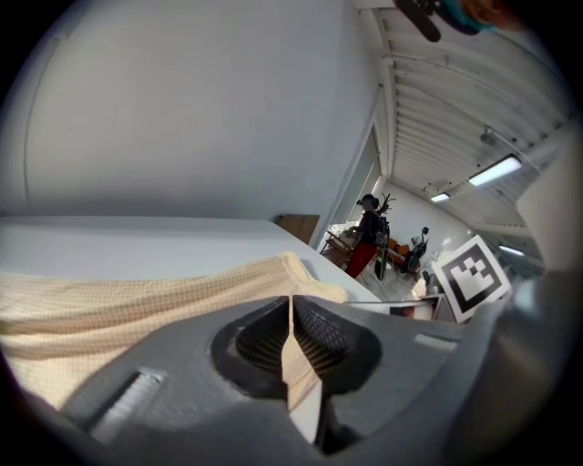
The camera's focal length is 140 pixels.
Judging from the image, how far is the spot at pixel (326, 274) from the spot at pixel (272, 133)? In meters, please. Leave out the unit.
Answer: 0.578
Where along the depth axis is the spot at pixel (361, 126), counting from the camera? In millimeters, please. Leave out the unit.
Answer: 1054
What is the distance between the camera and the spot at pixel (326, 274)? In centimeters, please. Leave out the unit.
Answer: 33.6
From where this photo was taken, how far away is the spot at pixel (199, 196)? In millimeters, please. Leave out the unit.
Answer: 426
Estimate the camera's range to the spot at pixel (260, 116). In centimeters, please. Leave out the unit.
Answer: 43.1
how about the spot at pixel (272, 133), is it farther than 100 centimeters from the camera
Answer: No
